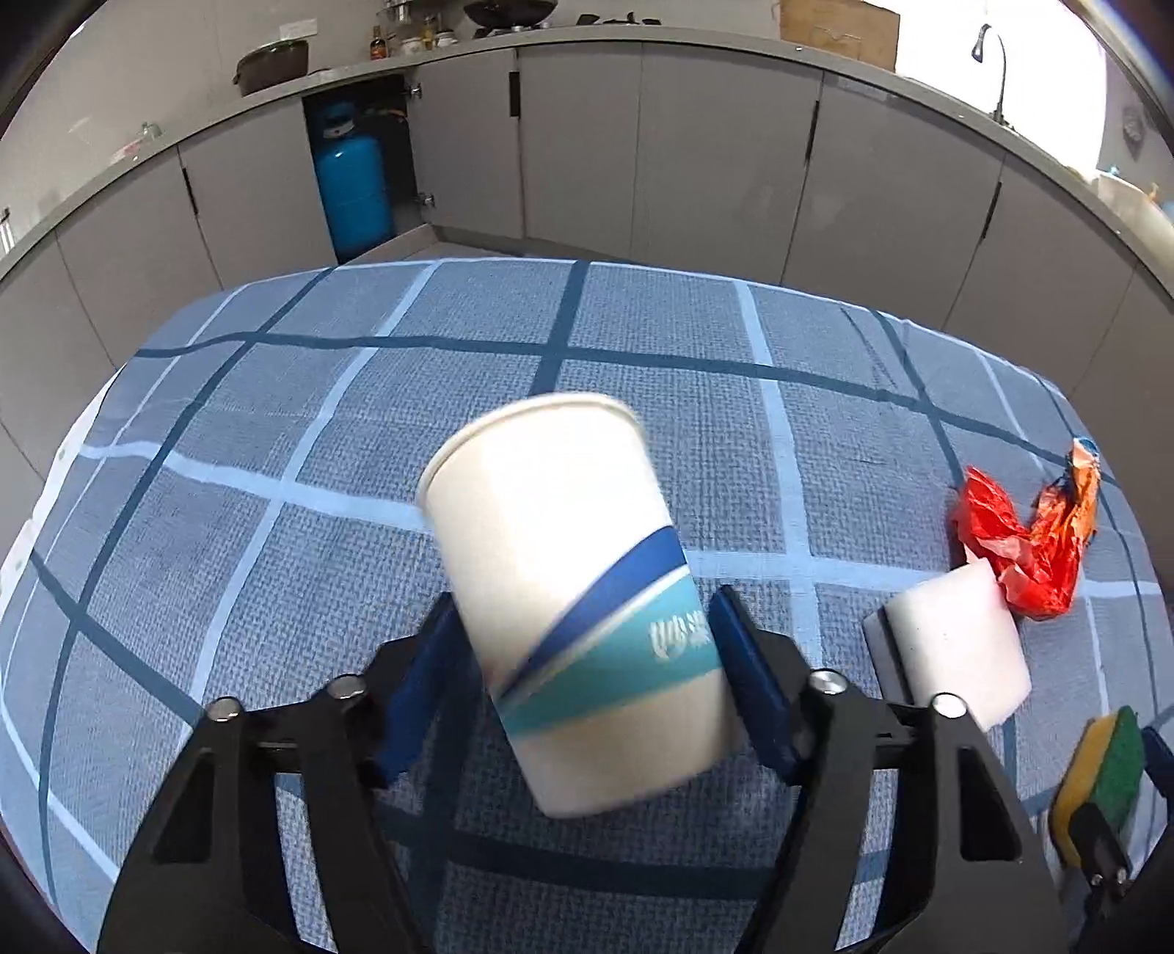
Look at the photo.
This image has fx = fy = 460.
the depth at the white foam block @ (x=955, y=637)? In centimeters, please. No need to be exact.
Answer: 10 centimeters
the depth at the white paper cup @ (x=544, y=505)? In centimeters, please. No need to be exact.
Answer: 9 centimeters
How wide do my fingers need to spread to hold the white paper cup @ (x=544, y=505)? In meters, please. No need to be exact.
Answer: 0.05 meters
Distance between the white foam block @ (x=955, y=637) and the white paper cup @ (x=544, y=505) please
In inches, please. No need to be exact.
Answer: 5 inches
